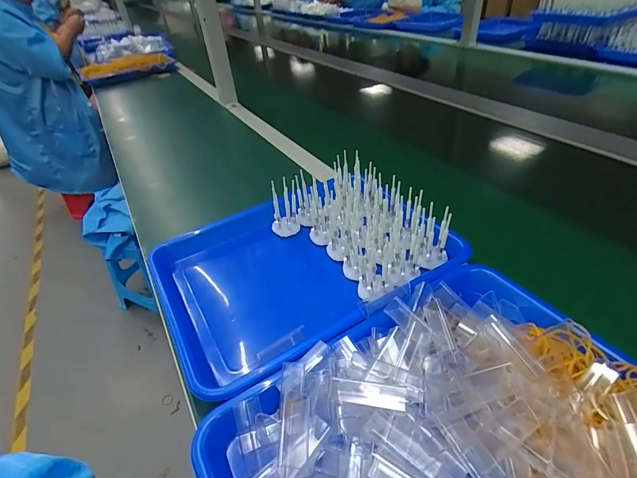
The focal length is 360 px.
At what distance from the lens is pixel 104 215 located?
3.896 feet

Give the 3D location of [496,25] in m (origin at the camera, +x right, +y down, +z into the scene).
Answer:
(0.796, -0.951, 1.619)

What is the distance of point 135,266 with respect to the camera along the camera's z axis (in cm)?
144.5

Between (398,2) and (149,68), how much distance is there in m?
1.659

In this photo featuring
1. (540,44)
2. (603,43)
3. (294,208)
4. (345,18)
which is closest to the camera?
(294,208)

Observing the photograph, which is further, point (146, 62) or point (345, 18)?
point (345, 18)

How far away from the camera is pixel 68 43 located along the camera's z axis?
219.8 centimetres

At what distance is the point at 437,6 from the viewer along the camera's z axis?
7.207ft

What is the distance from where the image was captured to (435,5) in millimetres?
2197

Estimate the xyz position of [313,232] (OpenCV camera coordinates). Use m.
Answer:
(-0.006, -0.009, 0.484)

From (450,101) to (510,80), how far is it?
41.3 centimetres

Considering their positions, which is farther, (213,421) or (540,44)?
(540,44)

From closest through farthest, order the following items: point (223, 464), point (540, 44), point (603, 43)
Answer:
point (223, 464) < point (603, 43) < point (540, 44)

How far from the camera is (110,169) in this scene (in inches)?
78.43

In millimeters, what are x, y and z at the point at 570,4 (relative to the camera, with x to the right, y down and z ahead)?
(820, -763, 1180)

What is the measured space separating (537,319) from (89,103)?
2175 millimetres

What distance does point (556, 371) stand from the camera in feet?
0.963

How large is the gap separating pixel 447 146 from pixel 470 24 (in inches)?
19.51

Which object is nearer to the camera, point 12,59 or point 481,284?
point 481,284

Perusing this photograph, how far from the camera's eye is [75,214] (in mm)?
2143

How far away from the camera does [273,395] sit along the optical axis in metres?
0.300

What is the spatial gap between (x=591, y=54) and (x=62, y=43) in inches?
106.39

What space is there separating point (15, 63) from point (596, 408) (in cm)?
234.9
